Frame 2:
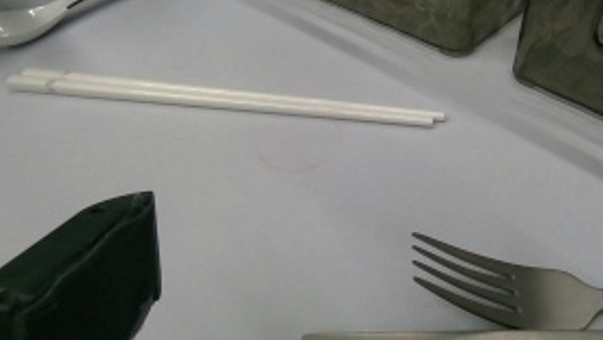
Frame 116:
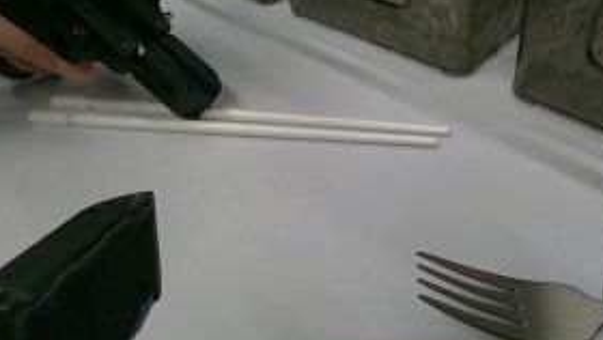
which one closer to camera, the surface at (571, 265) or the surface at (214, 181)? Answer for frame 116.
The surface at (571, 265).
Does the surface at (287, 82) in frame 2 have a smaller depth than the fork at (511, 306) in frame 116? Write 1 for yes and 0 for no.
0
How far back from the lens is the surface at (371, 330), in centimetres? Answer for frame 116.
About 16 centimeters.
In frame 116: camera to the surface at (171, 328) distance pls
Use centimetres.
About 18 centimeters.
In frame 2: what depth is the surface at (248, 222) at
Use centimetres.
About 19 centimeters.
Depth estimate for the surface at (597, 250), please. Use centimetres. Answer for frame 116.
About 16 centimeters.
